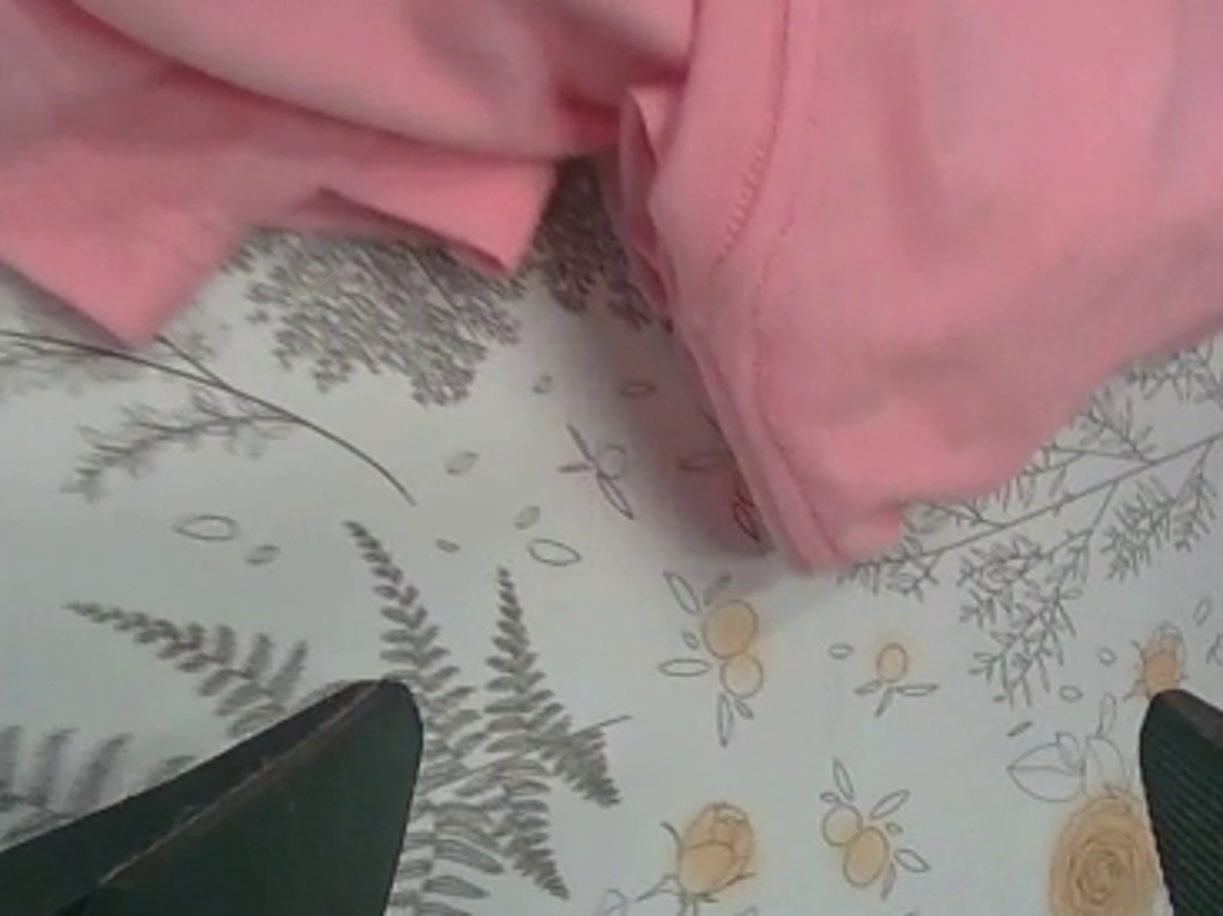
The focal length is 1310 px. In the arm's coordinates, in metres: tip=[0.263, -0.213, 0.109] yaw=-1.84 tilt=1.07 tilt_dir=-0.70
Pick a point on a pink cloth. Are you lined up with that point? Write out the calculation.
Pink cloth: at (934, 38)
Spot straight below the gripper: (438, 680)
Offset right in the picture ≈ 0.059 m
Offset up in the picture ≈ 0.108 m
Picture right, in the arm's axes = (cos(yaw), sin(yaw)) = (cos(-1.84), sin(-1.84)) = (-0.266, -0.964)
Picture up, in the arm's axes = (-sin(yaw), cos(yaw)) = (0.964, -0.266)
Move = offset right × picture right + offset up × picture up = 0.059 × (-0.266, -0.964) + 0.108 × (0.964, -0.266) = (0.088, -0.086) m
New position = tip + move = (0.263, -0.213) + (0.088, -0.086) = (0.351, -0.299) m
Length of the move = √(0.088² + (-0.086)²) = 0.123 m
Lined up (within 0.02 m)? 0.123 ≥ 0.02, so no
